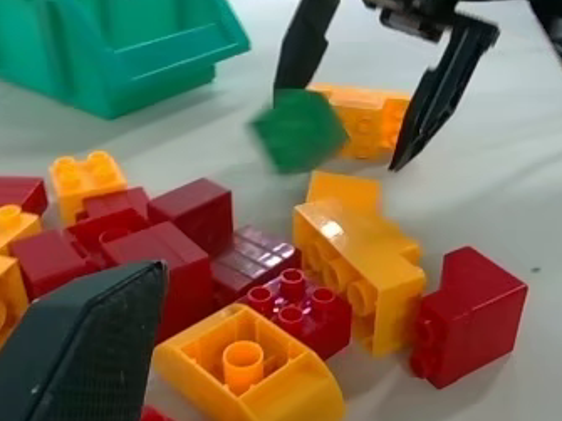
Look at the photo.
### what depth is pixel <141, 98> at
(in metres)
Somewhere near 0.445 metres.

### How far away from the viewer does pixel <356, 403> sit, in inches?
Close to 8.5 inches.

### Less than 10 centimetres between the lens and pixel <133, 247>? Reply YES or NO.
NO

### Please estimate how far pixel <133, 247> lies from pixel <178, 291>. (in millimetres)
My estimate is 23 millimetres.

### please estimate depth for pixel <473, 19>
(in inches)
Somewhere near 12.2 inches.

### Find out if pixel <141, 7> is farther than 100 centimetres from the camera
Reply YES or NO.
NO

